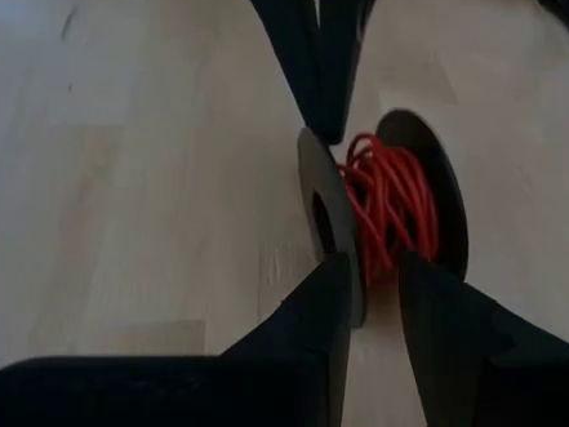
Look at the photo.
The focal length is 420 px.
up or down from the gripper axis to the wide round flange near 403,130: up
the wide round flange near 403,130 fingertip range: 0.053m
